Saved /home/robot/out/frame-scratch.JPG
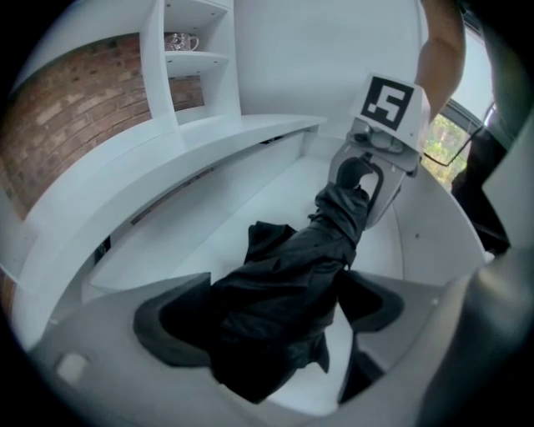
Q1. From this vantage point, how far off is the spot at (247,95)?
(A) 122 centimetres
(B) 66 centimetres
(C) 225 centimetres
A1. (B) 66 centimetres

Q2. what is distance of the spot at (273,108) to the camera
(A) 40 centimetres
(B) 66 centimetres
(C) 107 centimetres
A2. (B) 66 centimetres

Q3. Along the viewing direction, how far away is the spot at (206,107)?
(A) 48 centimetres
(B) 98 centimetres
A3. (A) 48 centimetres

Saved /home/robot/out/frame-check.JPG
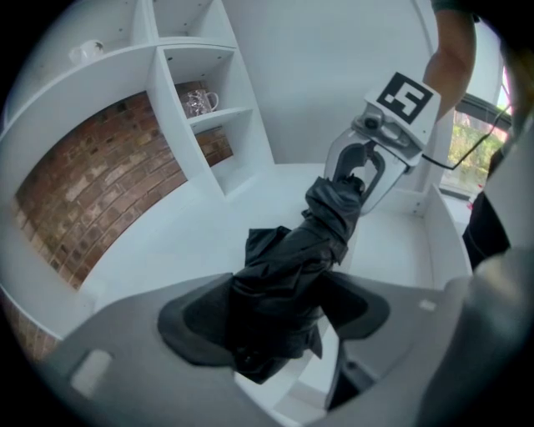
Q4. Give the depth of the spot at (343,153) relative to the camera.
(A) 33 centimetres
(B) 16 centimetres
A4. (B) 16 centimetres

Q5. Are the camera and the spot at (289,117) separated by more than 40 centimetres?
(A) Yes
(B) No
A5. (A) Yes

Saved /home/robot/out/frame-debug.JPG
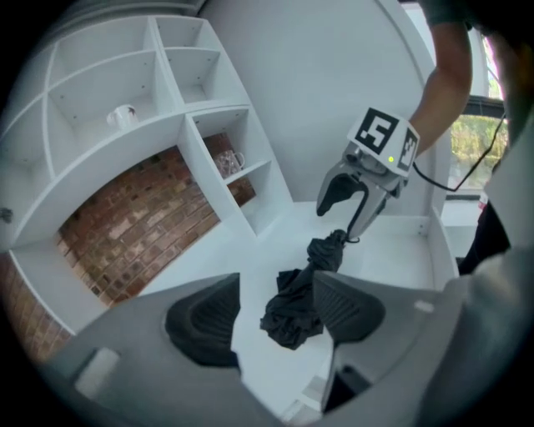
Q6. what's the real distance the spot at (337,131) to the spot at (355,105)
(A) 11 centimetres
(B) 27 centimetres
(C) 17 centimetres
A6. (C) 17 centimetres

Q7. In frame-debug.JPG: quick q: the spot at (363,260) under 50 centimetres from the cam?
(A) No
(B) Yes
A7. (B) Yes

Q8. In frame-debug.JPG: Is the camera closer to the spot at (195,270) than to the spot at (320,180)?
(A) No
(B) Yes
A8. (B) Yes

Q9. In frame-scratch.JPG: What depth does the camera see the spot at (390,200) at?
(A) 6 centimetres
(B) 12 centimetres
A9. (B) 12 centimetres

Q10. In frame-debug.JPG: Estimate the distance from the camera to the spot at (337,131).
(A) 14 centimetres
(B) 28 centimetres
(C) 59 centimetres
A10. (C) 59 centimetres

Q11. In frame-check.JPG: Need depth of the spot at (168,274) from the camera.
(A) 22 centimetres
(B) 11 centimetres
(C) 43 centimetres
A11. (A) 22 centimetres

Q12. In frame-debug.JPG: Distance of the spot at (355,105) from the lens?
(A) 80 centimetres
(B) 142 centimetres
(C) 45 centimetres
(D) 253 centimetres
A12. (C) 45 centimetres

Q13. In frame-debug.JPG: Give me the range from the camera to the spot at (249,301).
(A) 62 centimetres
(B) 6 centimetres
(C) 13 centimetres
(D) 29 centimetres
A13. (D) 29 centimetres

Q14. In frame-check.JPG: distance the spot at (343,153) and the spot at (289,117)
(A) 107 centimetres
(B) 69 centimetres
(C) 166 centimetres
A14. (B) 69 centimetres

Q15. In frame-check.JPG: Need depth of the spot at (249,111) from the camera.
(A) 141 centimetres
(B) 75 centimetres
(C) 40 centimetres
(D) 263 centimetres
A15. (C) 40 centimetres

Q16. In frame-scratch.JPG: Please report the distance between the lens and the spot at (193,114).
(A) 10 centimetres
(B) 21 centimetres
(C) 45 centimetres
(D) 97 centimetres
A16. (C) 45 centimetres

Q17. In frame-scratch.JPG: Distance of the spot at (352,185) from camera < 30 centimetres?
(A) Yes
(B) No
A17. (A) Yes

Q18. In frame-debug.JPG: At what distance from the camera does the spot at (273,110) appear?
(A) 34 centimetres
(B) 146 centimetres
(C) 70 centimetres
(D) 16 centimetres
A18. (C) 70 centimetres

